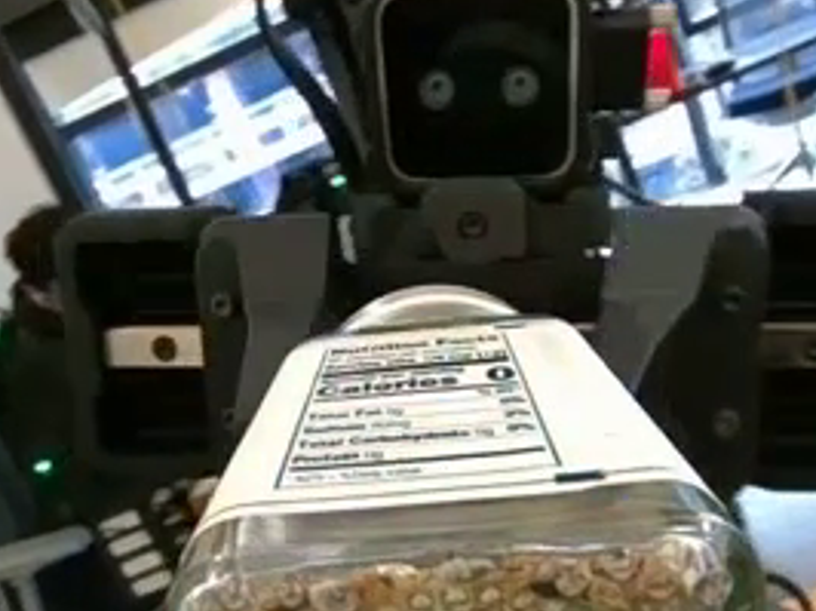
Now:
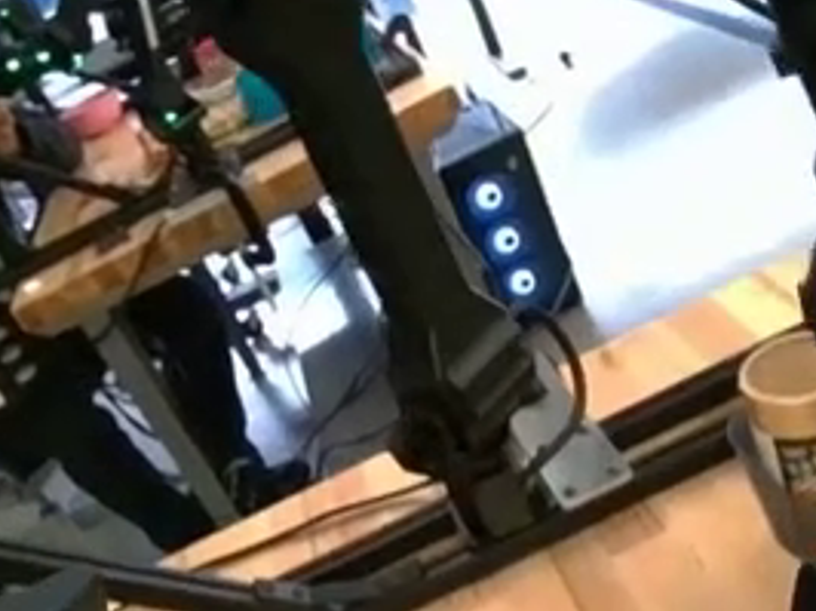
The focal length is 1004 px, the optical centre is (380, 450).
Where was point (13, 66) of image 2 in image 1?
hidden
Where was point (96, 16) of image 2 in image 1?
hidden
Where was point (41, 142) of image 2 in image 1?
hidden
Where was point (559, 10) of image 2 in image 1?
hidden
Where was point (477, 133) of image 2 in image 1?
hidden
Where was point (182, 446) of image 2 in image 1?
out of view
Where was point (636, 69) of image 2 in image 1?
hidden
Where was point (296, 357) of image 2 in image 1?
hidden
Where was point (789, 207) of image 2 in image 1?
out of view
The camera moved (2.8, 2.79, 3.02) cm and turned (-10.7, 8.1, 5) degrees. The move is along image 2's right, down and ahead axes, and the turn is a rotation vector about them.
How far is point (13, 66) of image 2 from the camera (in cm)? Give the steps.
In image 1: hidden, so can't triangulate
Depth ≈ 173.0 cm
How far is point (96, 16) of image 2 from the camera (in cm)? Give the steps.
In image 1: hidden, so can't triangulate
Depth ≈ 161.0 cm
